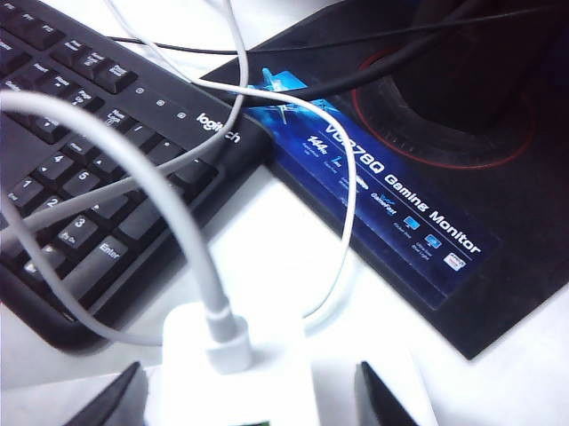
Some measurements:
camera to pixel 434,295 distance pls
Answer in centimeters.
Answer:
19
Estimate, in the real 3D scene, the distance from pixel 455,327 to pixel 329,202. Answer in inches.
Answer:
3
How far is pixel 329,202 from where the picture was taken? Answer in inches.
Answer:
8
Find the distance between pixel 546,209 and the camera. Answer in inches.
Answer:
9
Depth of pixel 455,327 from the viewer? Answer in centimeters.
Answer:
18
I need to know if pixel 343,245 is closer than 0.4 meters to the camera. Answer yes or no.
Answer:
Yes
